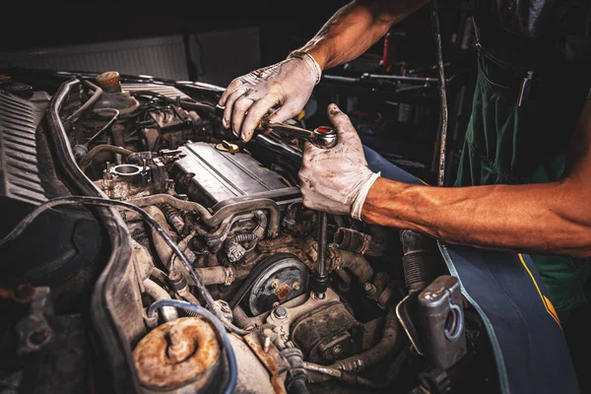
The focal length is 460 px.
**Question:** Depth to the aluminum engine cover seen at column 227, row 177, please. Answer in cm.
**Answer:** 104.9 cm

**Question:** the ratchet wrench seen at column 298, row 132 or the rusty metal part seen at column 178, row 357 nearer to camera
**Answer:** the rusty metal part

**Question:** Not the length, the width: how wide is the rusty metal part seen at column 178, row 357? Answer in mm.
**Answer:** 105 mm

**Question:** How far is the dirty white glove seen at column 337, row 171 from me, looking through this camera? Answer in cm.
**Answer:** 81.0 cm

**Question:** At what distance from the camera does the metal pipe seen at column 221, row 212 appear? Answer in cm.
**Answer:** 86.9 cm

